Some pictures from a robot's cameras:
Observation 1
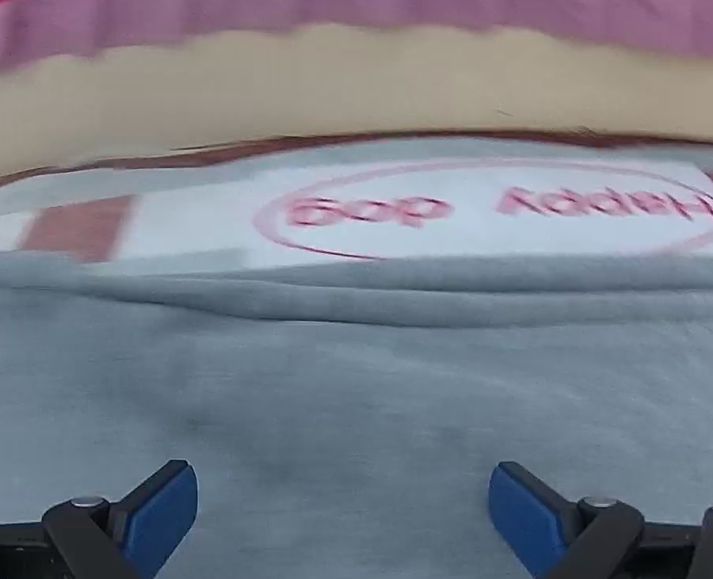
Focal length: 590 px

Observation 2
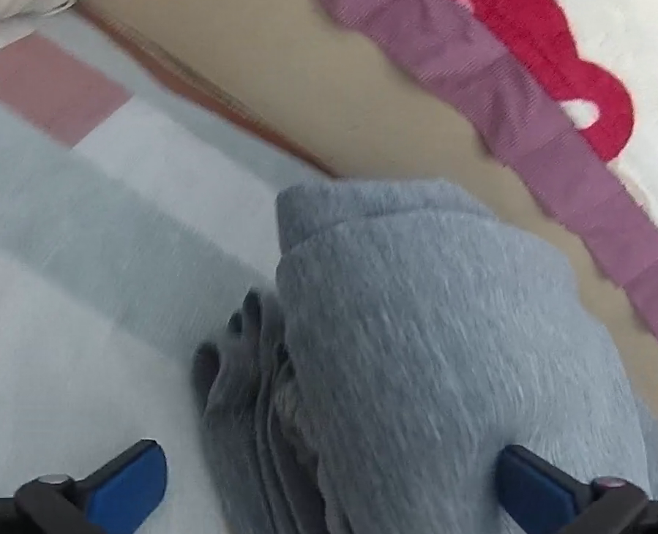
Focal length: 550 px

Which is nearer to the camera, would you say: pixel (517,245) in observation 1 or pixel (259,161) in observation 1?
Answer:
pixel (517,245) in observation 1
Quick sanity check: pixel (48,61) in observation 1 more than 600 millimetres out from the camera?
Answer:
no
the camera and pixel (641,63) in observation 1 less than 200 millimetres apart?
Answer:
no
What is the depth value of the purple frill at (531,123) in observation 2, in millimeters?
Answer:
~283 millimetres
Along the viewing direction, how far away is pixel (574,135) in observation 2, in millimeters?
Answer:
~284 millimetres
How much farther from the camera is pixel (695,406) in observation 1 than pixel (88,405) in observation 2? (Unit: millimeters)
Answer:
50 millimetres
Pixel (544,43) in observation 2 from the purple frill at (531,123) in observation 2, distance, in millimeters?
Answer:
~46 millimetres
